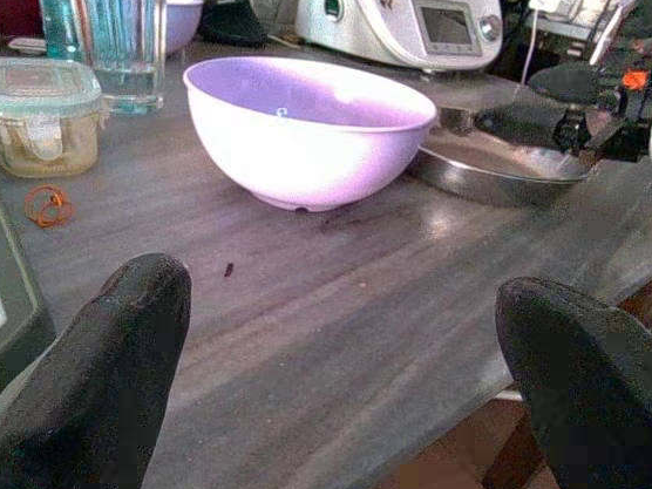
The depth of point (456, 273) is 0.258 m.
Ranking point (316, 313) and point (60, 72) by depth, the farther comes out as point (60, 72).
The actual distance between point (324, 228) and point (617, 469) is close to 0.219 m.
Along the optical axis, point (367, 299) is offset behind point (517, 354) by 0.132 m.
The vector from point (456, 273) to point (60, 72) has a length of 0.268 m.
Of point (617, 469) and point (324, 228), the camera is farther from point (324, 228).
